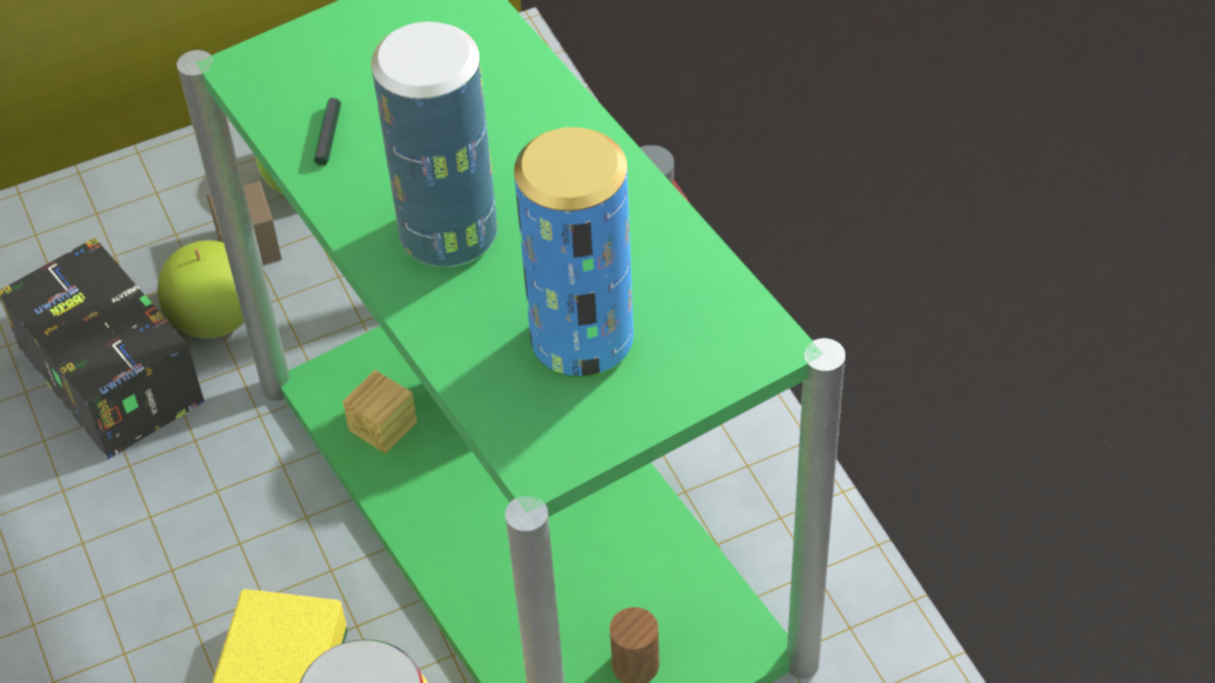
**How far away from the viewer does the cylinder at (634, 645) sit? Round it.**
4 feet

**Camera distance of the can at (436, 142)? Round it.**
4 feet

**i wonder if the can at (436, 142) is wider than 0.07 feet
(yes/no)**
yes

